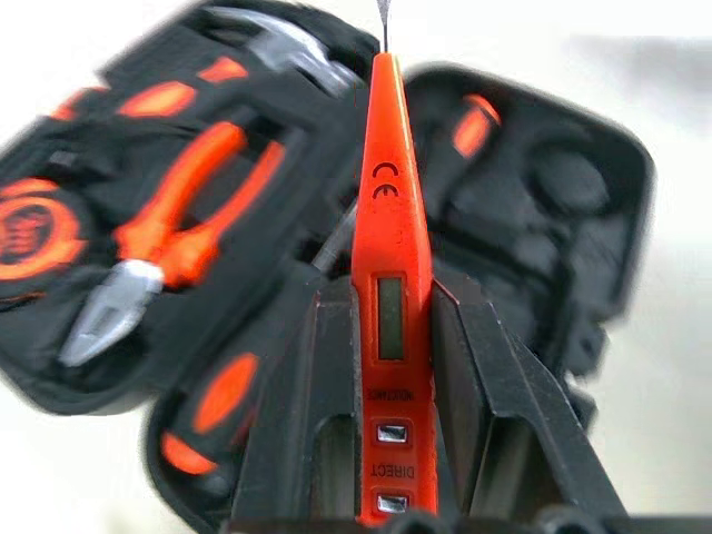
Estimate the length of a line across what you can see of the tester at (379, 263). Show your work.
True span ≈ 1.6 cm
Endpoints: (351, 264), (430, 262)
Apparent span = sqrt((430 - 351)^2 + (264 - 262)^2) = 79 px
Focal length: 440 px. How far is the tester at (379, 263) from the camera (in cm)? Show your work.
Depth = focal length * true span / apparent span = 440 * 1.6 / 79 = 8.9 cm
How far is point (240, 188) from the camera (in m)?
0.212
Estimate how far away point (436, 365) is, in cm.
8.3
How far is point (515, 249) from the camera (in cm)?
19.7
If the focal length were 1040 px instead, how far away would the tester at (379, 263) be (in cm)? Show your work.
Depth = focal length * true span / apparent span = 1040 * 1.6 / 79 = 21.1 cm
